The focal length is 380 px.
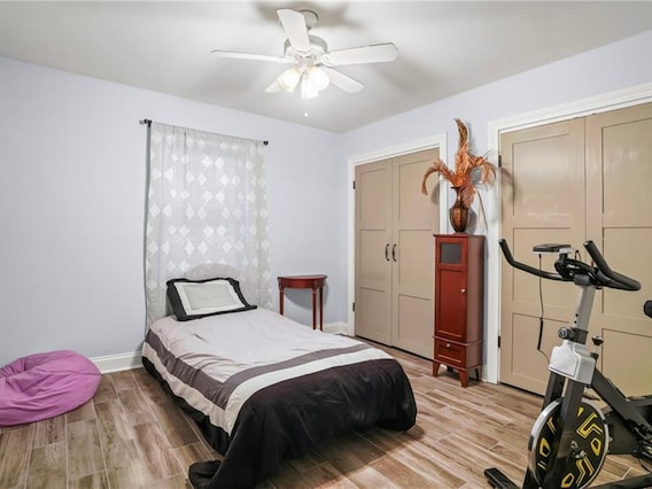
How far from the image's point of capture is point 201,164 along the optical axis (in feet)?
12.6

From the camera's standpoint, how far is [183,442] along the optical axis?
2.29 meters

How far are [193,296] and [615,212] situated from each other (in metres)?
3.47

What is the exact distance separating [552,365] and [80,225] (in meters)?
3.58

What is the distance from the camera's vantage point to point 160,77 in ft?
10.8

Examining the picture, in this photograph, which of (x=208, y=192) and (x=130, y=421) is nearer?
(x=130, y=421)

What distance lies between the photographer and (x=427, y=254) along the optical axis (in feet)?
12.8

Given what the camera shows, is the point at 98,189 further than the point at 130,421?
Yes

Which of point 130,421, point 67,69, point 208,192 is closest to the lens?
point 130,421

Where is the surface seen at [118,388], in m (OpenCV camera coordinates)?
(-1.69, 1.17, 3.07)

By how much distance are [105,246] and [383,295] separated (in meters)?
2.91

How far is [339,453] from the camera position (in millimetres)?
2220

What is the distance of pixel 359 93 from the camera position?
3599 mm

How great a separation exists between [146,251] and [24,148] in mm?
1233

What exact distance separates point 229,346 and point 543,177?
2.73 m

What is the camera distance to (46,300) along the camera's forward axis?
312cm

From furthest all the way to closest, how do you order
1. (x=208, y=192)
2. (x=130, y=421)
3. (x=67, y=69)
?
1. (x=208, y=192)
2. (x=67, y=69)
3. (x=130, y=421)

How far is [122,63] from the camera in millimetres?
3022

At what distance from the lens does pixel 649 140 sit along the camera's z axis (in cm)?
248

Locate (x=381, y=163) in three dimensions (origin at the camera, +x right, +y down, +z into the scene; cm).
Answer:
(64, -94, 440)

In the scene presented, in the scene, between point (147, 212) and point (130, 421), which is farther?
point (147, 212)

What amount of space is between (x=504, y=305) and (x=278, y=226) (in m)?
2.51

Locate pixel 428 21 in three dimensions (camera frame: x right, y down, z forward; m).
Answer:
(0.65, -1.41, 2.40)
